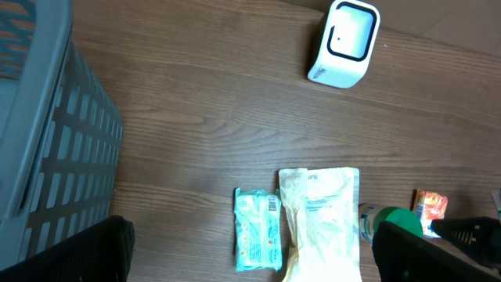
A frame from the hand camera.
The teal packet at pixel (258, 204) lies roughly twelve inches from the fingertips.
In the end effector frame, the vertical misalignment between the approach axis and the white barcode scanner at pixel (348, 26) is two inches up.
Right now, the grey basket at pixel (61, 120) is seven inches from the gripper tips.
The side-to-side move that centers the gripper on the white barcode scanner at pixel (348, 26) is six inches right.
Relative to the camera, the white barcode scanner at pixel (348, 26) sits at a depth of sixteen inches.
